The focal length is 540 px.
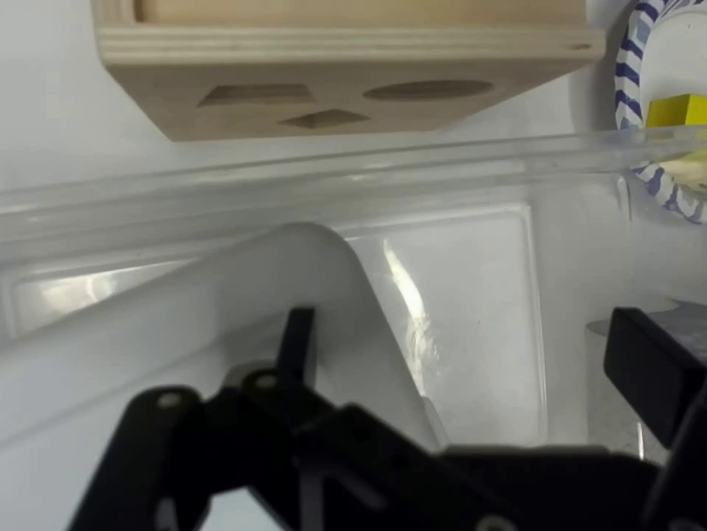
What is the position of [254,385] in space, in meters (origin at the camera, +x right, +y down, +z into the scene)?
(-0.021, 0.025, 0.113)

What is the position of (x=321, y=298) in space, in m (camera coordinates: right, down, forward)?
(-0.010, 0.010, 0.161)

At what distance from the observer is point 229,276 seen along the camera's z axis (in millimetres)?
156

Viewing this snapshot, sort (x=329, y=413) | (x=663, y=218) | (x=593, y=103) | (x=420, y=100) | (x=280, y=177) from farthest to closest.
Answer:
(x=593, y=103) → (x=663, y=218) → (x=420, y=100) → (x=280, y=177) → (x=329, y=413)

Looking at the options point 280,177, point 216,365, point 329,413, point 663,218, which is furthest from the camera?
point 663,218

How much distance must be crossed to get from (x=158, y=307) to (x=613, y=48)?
0.298m

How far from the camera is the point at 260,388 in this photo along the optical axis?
11.3 centimetres

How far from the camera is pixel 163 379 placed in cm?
15.0

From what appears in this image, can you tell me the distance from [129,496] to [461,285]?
242mm

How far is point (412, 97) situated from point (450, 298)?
0.135m

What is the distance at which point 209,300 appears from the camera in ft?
0.505

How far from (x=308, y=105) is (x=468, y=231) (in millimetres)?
136

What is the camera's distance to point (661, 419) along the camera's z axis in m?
0.131

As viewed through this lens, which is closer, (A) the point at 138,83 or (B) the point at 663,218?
(A) the point at 138,83

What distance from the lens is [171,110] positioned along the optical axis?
0.193 meters

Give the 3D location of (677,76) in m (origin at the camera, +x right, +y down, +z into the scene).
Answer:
(0.194, -0.113, 0.323)

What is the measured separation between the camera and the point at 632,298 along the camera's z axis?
0.277 m

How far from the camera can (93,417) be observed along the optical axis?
0.145m

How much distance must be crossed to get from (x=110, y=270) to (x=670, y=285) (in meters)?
0.264

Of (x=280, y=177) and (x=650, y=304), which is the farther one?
(x=650, y=304)

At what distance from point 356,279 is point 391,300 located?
134 mm

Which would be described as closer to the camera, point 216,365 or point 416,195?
point 216,365

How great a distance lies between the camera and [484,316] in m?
0.310
